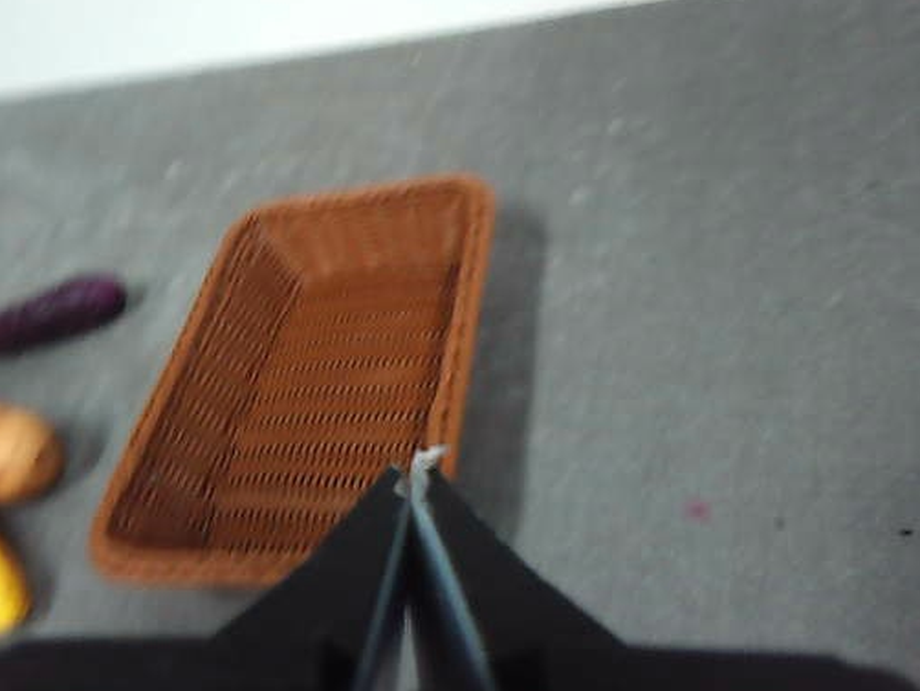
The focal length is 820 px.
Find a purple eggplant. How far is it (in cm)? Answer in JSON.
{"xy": [83, 303], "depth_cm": 62.0}
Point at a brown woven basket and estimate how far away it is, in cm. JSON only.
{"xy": [319, 363], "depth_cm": 53.9}
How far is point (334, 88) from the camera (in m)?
0.793
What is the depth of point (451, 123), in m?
0.697
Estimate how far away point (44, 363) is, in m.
0.635
